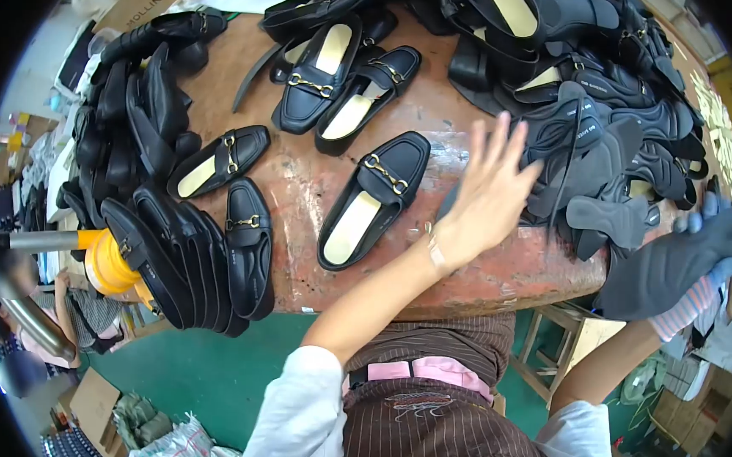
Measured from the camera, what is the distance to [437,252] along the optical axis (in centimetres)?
25.3

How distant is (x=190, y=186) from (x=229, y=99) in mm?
199

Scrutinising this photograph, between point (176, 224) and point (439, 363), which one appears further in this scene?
point (439, 363)

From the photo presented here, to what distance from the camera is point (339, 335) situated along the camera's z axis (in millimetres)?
281

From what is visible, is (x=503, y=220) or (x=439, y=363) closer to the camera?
(x=503, y=220)

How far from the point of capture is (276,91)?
1.426 ft

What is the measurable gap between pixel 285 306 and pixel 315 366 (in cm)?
20.2

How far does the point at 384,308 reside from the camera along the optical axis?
27.3 centimetres

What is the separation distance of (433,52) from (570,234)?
1.344 feet

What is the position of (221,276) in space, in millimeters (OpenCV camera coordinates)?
(-246, 77, 388)

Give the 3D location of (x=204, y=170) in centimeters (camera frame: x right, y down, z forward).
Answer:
(-32.7, -12.1, 44.6)

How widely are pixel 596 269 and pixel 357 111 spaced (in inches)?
20.54

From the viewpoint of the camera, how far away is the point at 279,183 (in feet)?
1.420

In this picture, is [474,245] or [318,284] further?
[318,284]

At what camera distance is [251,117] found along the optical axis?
0.445m

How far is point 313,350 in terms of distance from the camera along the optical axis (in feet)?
0.875

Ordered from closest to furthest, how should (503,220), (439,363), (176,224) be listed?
1. (503,220)
2. (176,224)
3. (439,363)

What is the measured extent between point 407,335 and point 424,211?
21.8cm

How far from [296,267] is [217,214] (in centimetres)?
19.6

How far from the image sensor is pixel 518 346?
2.929ft

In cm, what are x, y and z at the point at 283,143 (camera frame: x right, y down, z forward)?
(-14.5, -15.0, 42.7)

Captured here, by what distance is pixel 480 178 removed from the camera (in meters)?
0.257

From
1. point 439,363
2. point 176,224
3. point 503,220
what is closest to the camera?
point 503,220
